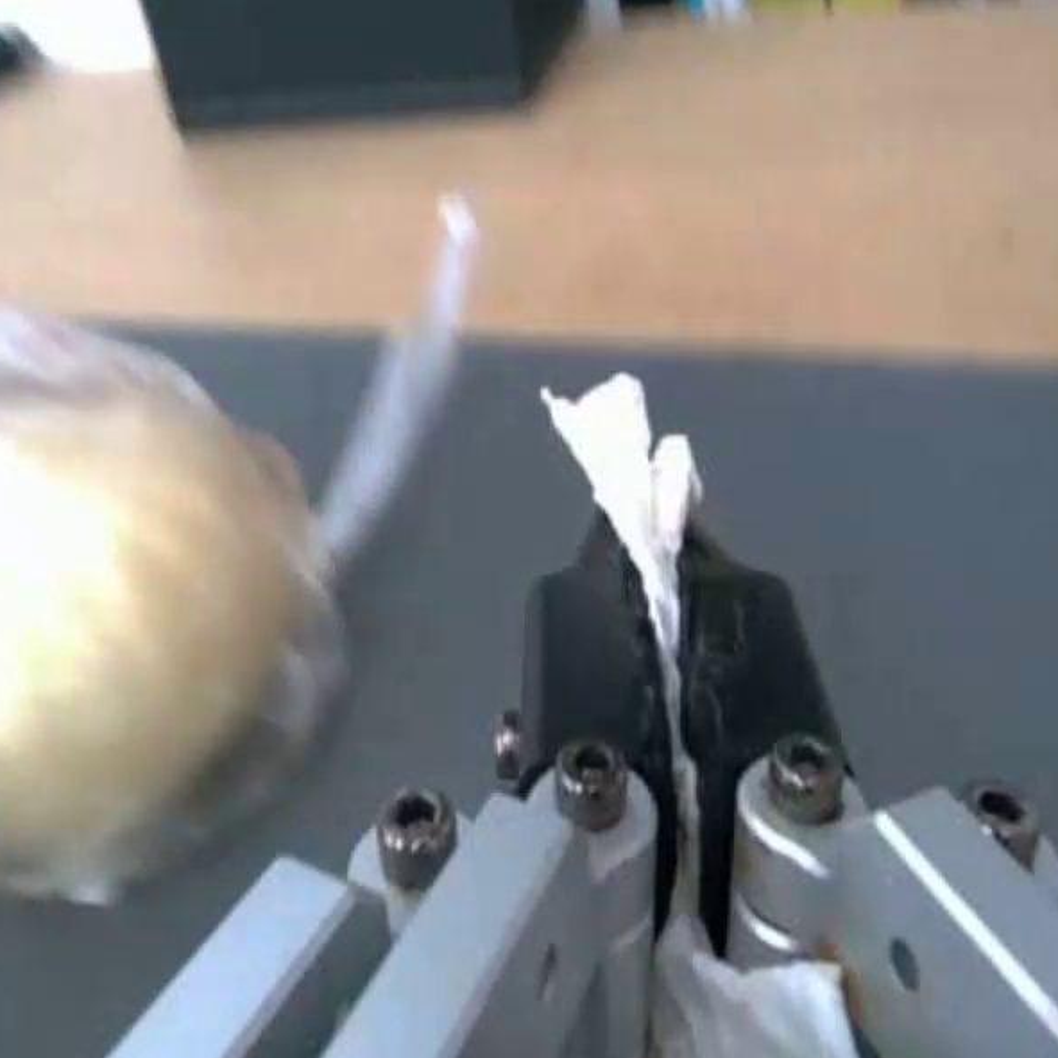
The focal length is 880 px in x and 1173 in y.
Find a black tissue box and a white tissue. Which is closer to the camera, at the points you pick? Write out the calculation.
Black tissue box: at (285, 13), depth ≈ 40.2 cm
White tissue: at (756, 1046), depth ≈ 9.6 cm
Compare the depths: 9.6 < 40.2
Closer to the camera: white tissue
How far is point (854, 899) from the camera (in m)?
0.087
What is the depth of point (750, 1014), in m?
0.096
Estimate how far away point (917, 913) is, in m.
0.077
